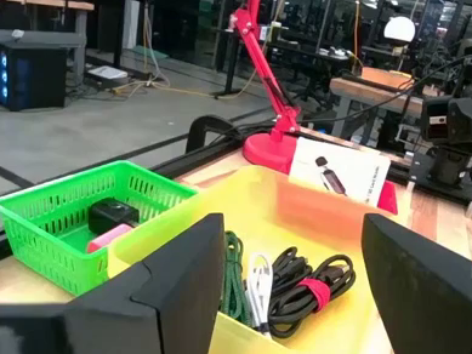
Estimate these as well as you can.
**I want to know the distance between the gripper fingertips and the green basket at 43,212.**
Something like 12.8 inches.

**I want to know the distance between the gripper fingertips and the red strap at 320,291.**
Something like 10.1 inches.

